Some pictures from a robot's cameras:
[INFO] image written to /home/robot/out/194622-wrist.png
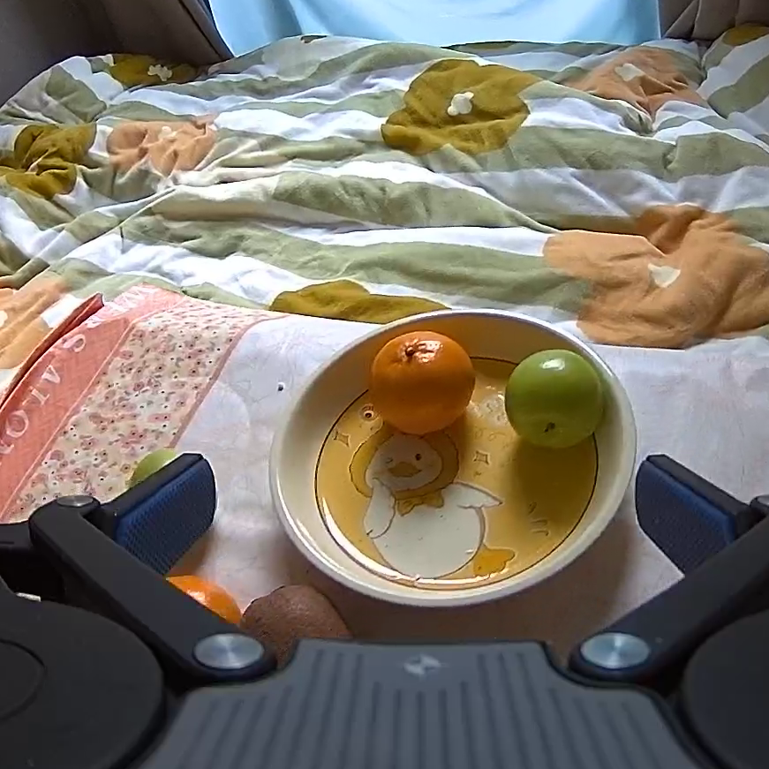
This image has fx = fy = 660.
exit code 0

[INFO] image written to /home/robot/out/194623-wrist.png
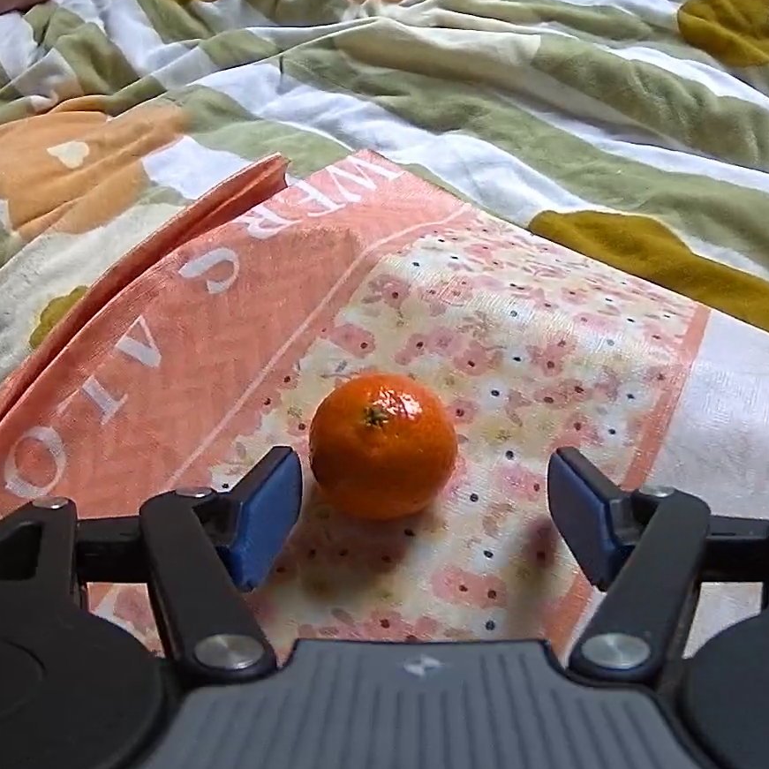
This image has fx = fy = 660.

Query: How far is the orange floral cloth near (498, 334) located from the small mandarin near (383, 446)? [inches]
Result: 2.6
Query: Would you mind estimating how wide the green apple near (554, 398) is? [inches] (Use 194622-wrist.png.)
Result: 2.2
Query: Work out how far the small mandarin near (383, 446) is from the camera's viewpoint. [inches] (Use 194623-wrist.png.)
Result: 6.0
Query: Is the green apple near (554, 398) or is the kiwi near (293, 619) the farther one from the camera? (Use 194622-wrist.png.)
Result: green apple
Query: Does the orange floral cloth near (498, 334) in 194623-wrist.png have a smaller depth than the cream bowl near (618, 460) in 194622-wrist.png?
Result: Yes
